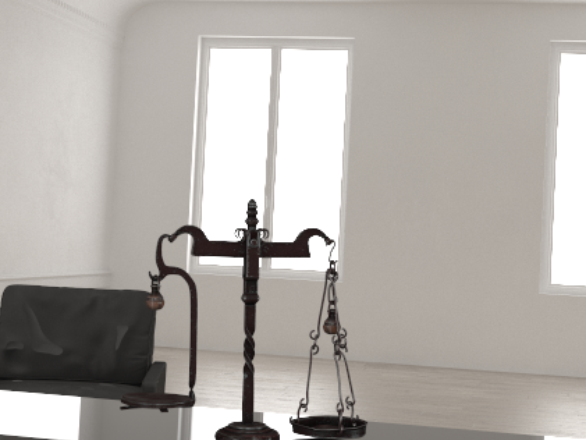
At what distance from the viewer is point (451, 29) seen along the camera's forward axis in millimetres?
12982

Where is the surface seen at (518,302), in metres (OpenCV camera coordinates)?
(2.33, 0.85, 12.78)

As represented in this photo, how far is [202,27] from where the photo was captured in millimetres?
13547

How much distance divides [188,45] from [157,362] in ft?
24.8

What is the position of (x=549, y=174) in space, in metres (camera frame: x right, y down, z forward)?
(2.67, -0.47, 12.88)

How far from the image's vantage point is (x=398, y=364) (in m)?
13.0

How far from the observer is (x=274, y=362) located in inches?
491

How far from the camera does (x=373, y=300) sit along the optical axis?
13086 mm

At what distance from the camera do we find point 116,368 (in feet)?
20.9

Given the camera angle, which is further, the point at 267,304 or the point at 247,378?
the point at 267,304

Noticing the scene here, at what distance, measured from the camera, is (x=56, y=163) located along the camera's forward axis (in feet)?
39.7

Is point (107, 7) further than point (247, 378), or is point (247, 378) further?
point (107, 7)

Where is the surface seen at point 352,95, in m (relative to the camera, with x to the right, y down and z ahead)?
(0.64, -1.34, 13.18)

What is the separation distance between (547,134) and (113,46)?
15.7ft

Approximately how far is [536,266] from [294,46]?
3522 millimetres

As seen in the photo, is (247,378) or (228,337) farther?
(228,337)

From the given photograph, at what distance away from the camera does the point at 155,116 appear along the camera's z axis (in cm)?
1364

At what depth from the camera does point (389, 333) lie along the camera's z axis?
42.8 feet

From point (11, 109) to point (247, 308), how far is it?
8.98m

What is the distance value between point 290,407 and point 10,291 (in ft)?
11.0

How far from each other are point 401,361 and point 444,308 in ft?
2.37
